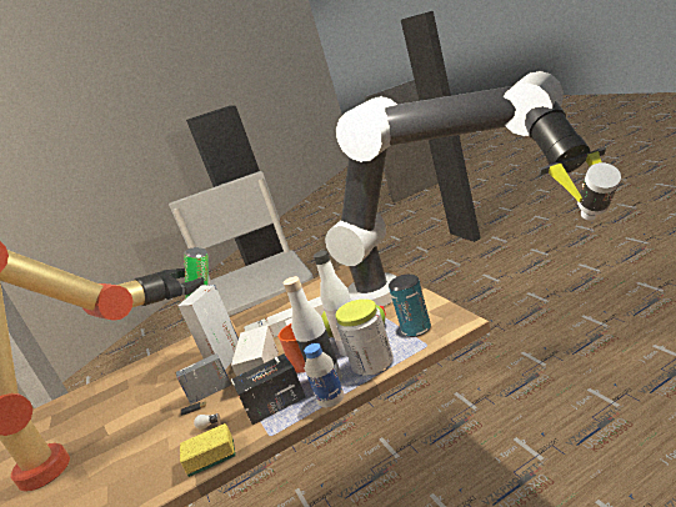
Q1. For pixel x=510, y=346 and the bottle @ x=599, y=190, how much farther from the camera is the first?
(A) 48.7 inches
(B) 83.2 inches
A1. (A)

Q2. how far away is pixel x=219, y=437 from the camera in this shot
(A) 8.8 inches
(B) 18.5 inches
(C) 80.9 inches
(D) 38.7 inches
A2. (D)

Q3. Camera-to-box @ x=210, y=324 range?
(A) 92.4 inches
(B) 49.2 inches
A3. (B)

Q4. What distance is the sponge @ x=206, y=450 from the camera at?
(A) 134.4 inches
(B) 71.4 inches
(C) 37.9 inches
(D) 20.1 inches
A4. (C)

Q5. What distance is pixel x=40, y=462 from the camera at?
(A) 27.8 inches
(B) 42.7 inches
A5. (B)

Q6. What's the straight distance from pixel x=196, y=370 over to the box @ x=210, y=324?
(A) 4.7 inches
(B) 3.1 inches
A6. (A)

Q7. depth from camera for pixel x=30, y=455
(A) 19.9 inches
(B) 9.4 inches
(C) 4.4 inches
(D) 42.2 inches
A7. (D)

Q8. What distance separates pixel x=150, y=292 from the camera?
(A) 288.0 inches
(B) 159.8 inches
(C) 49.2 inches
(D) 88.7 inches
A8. (C)

